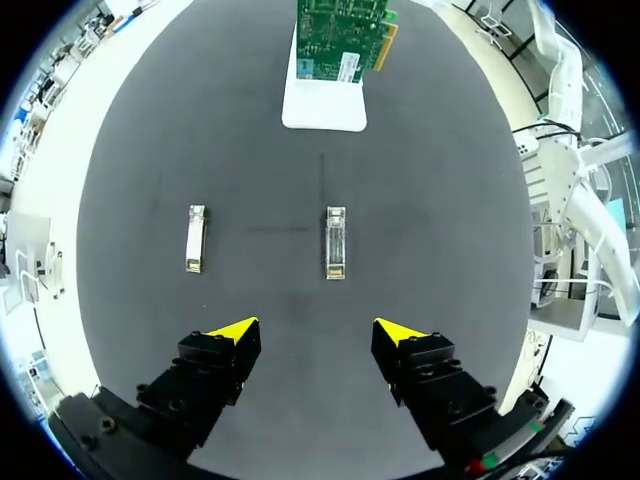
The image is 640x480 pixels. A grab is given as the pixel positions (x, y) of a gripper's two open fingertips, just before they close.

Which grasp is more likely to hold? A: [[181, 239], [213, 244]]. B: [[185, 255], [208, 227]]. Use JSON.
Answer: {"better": "A", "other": "slips"}

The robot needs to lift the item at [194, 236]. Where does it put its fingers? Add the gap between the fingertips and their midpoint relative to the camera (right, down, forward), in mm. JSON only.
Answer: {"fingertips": [[180, 237], [215, 240]], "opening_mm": 36, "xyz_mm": [-107, -4, 157]}

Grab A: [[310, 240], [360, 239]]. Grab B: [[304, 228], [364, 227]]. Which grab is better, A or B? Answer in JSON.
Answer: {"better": "B", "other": "slips"}

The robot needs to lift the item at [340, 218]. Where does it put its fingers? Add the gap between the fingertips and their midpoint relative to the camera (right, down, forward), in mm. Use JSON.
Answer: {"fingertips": [[312, 226], [357, 227]], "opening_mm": 37, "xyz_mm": [10, -14, 170]}

